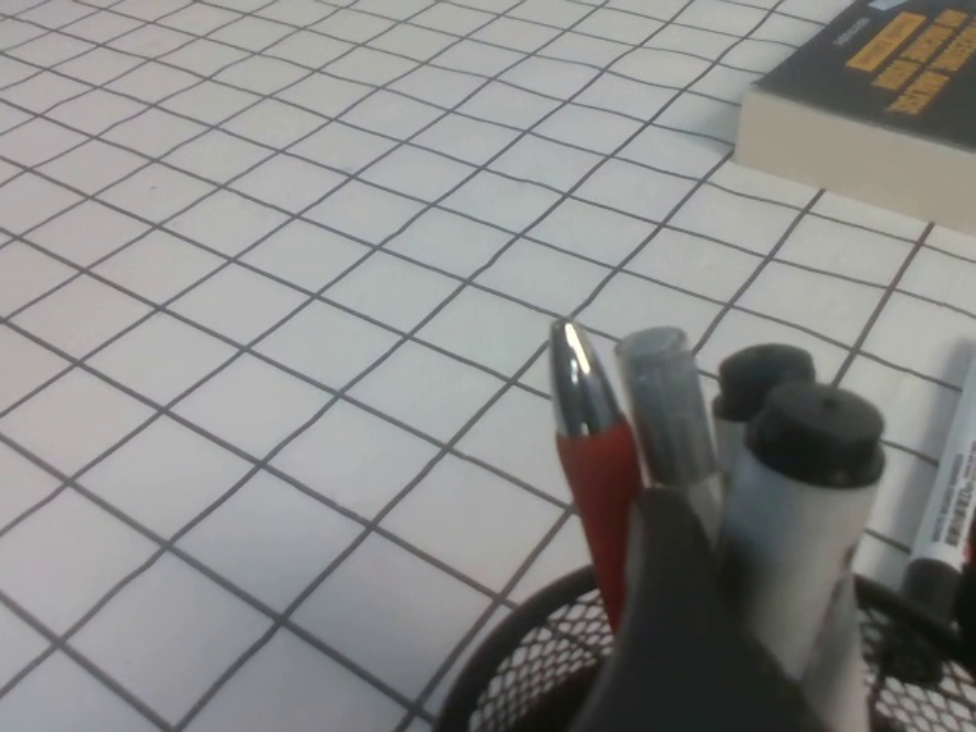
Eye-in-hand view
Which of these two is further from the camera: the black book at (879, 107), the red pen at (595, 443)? the black book
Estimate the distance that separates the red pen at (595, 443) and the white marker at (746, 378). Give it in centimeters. 2.3 cm
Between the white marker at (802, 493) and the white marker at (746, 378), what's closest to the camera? the white marker at (802, 493)
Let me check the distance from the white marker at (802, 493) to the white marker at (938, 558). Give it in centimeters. 17.8 cm
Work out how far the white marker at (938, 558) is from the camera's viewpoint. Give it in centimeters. 25.2 cm
